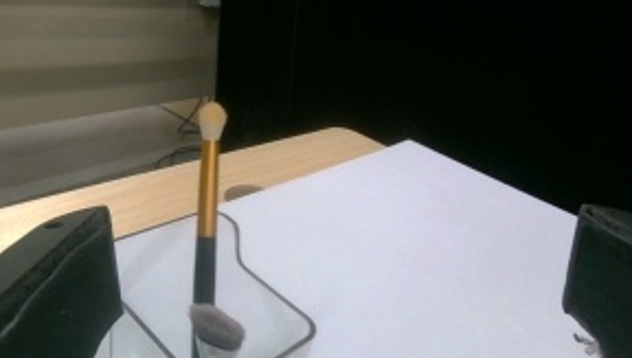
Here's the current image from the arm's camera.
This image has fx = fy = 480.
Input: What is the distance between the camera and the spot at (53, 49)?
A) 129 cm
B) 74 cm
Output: A
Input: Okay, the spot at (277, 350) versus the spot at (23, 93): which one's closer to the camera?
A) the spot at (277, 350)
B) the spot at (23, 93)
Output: A
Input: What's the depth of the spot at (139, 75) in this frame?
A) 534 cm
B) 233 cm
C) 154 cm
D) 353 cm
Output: C
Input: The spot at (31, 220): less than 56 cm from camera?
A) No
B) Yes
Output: B
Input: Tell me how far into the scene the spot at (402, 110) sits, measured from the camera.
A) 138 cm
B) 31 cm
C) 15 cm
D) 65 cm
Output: A
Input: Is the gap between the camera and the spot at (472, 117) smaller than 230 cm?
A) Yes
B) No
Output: A
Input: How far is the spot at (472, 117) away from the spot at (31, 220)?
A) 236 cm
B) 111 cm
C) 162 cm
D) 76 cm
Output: B
